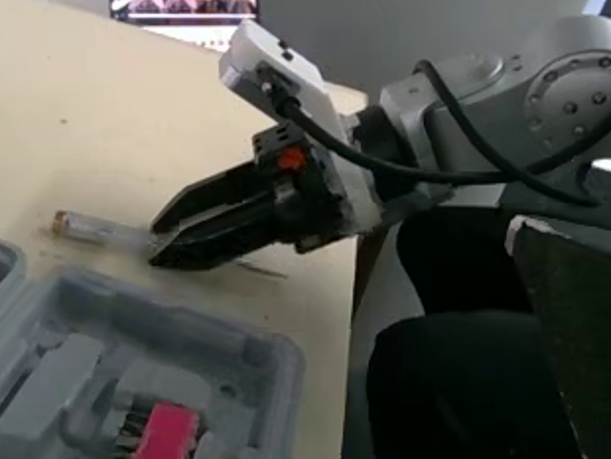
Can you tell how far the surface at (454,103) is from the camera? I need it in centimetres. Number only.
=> 35.0
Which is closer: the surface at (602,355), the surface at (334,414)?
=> surface at (602,355)
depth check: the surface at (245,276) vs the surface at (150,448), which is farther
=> surface at (245,276)
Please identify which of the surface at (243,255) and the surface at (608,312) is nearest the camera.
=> surface at (608,312)
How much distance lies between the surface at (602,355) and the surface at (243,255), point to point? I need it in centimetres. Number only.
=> 29.6
